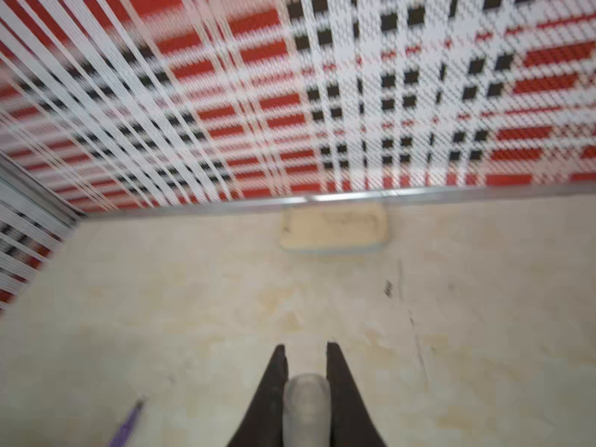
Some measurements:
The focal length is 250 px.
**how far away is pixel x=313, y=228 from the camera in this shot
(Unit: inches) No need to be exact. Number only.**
15

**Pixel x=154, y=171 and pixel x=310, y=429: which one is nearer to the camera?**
pixel x=310, y=429

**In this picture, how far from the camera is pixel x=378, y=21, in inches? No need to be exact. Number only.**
12

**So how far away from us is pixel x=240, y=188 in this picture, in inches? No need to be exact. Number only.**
22

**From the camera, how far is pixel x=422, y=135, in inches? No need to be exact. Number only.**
16

